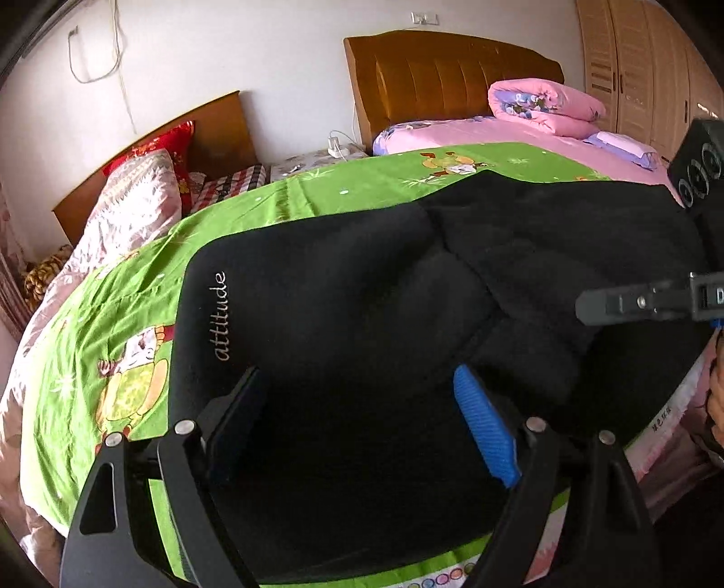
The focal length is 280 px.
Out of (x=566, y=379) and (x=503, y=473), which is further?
(x=566, y=379)

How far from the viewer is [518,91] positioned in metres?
1.023

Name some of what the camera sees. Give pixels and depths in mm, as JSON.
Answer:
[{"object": "black pants", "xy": [344, 326], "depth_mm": 141}]

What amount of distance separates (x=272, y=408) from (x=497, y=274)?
14.1 cm

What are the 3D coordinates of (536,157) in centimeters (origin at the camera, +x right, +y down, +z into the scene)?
(36.8, -29.6, 44.5)

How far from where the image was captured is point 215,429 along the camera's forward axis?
70mm

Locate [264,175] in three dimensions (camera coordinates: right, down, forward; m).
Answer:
(-0.478, -0.618, 1.244)

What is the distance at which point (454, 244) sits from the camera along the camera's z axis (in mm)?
179

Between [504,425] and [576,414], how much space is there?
0.209 ft

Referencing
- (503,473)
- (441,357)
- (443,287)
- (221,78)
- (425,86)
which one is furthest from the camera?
(425,86)

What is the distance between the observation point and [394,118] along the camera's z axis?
1.283 m

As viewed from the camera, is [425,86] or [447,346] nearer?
[447,346]

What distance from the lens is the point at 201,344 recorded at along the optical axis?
0.432ft

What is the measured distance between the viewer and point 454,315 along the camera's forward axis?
14.0 centimetres

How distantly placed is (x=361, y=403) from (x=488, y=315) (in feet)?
0.264

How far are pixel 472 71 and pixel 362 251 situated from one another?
1827 millimetres

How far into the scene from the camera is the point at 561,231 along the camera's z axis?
0.209m

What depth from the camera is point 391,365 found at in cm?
12.7
